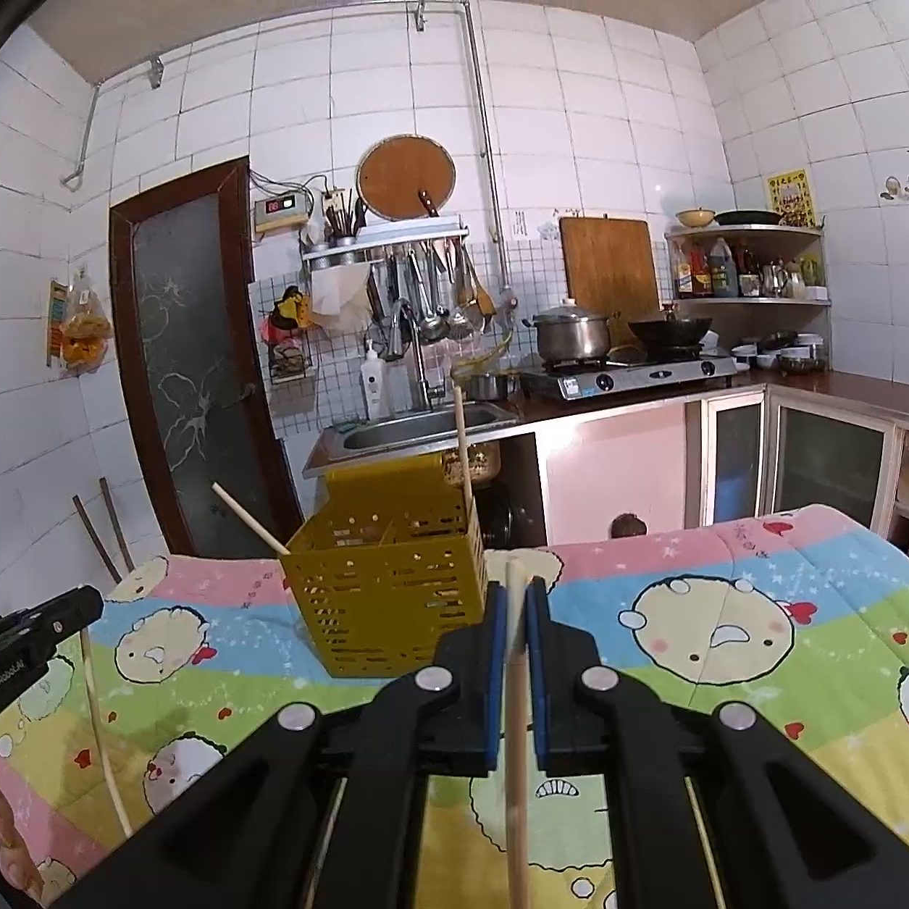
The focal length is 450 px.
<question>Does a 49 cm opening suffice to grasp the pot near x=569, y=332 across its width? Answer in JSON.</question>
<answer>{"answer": true}</answer>
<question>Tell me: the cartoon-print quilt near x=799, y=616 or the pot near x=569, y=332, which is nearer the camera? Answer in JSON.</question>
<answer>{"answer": "cartoon-print quilt"}</answer>
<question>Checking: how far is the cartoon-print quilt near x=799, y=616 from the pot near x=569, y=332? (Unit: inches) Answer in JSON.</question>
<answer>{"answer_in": 46.3}</answer>
